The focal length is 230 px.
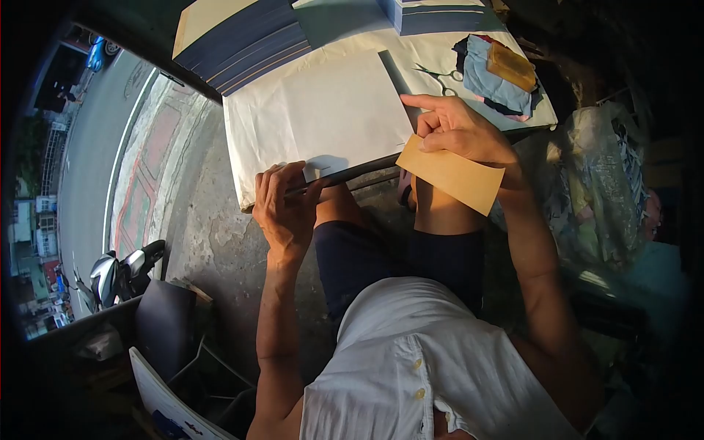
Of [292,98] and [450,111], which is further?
[292,98]

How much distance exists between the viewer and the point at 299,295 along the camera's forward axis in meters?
1.122

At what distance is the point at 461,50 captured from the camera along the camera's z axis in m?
0.267

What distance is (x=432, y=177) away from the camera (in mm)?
254

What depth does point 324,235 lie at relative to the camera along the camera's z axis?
1.994 feet

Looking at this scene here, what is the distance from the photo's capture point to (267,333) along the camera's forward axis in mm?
324

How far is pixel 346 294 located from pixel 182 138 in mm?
2159

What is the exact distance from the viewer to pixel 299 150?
0.965ft

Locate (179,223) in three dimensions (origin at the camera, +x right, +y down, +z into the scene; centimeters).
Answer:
(-122.5, 2.1, 125.3)

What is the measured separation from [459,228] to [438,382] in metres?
0.278

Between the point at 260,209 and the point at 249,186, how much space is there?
85mm

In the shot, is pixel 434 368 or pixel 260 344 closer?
pixel 434 368

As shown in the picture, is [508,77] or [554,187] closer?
[508,77]

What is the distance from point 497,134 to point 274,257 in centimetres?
33.0

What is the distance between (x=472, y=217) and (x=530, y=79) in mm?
280

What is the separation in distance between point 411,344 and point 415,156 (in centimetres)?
23.6

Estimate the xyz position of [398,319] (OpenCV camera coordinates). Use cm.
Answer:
(7.6, 16.3, 33.8)

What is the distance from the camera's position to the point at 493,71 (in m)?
0.253

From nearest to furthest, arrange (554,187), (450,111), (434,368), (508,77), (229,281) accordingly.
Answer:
(434,368) → (450,111) → (508,77) → (554,187) → (229,281)

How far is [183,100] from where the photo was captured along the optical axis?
162.9cm

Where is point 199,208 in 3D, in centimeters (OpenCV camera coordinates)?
(-93.3, -7.0, 114.9)

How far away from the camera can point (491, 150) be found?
205 millimetres

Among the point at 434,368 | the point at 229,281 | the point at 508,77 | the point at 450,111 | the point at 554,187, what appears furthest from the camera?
the point at 229,281
